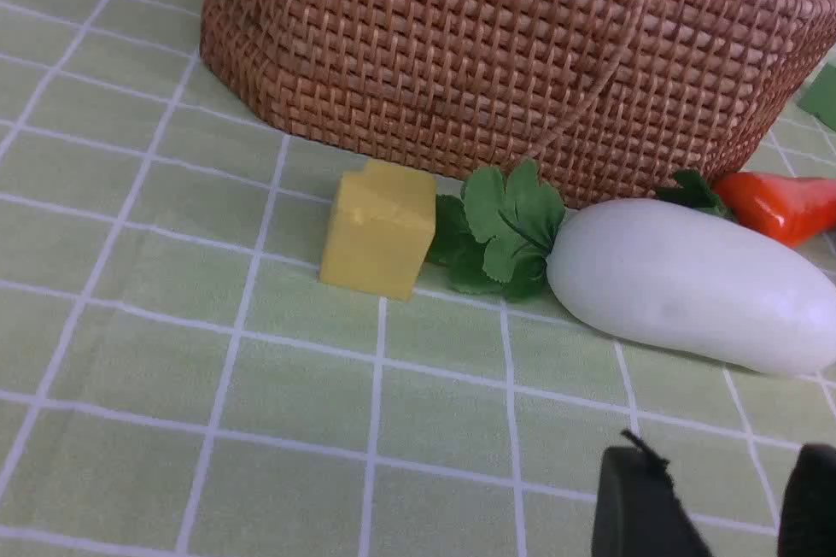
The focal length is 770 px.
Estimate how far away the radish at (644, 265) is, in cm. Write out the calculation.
Actual size ≈ 5.2 cm
Opposite edges: (624, 337), (663, 203)
Size in pixels = √((663 - 624)² + (337 - 203)²) = 140 px
Depth = focal length · actual size / size in pixels = 770 · 5.2 / 140 = 28.6 cm
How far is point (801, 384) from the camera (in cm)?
33.4
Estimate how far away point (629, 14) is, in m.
0.276
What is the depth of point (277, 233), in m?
0.282
